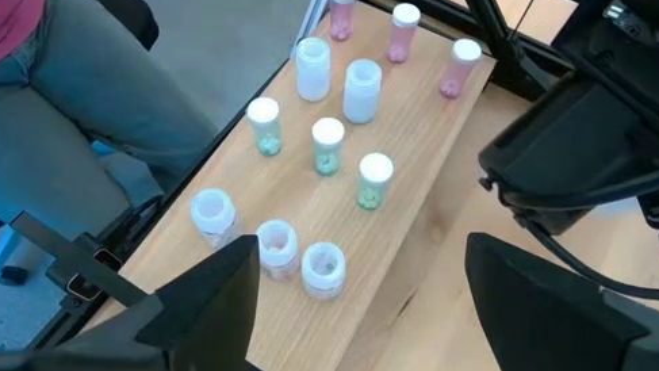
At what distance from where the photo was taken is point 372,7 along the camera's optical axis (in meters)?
0.53

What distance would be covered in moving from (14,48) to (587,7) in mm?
602

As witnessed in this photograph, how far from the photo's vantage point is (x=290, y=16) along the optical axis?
5.703 feet

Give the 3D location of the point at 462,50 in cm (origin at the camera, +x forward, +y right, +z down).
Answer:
(41.0, 12.7, -12.9)

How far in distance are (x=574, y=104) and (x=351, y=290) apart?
0.24 m

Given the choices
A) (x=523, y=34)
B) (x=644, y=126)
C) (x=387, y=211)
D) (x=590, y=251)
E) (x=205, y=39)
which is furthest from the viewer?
(x=205, y=39)

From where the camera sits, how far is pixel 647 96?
17.1cm

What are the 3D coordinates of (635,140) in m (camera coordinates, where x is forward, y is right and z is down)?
(0.183, 0.132, -0.020)

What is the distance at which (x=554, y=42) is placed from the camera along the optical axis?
196 millimetres

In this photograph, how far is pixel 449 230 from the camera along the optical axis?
44.3 centimetres

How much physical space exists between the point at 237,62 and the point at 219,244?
1.37 m

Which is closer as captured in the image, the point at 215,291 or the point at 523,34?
the point at 215,291

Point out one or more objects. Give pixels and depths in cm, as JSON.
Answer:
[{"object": "shelf", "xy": [420, 155], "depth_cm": 43.2}]

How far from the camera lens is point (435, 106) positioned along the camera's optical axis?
46.0 cm

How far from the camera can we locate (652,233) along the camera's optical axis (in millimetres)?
440

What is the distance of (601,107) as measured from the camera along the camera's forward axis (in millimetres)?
185

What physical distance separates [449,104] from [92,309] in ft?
1.34

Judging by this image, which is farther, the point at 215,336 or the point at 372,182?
the point at 372,182
